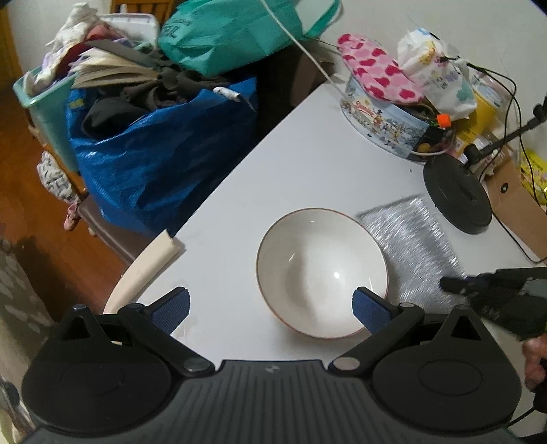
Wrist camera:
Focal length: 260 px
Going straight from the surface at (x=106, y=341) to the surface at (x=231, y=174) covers 27.0cm.
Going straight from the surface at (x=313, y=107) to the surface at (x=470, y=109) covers 29.5cm.
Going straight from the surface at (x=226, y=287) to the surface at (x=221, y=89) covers 30.7cm.
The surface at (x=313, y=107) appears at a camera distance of 42.1cm.
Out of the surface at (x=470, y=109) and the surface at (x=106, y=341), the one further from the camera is the surface at (x=470, y=109).
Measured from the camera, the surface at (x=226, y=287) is 24.1cm away.
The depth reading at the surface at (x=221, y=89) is 36.3cm.
